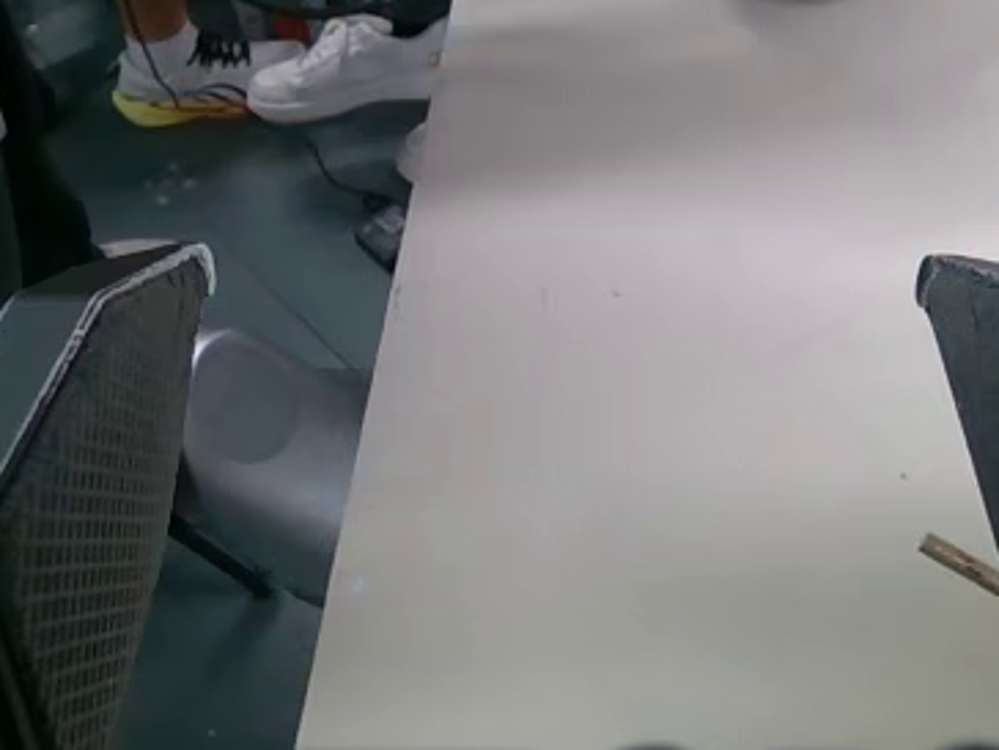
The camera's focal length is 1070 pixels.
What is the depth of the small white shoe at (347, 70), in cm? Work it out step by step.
Actual span ≈ 11.6 cm
Opposite edges: (338, 19), (355, 108)
Span in the image = √((355 - 338)² + (108 - 19)²) = 91 px
Depth = focal length × actual span / span in the image = 1070 × 11.6 / 91 = 136.4 cm
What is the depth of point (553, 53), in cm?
44.1
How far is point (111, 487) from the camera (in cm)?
7.7
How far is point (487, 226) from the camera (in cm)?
38.4
